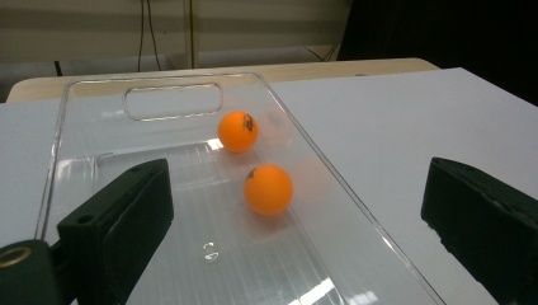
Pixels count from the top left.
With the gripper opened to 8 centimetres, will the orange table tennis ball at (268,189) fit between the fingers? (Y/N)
Y

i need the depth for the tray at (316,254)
0.216 metres.

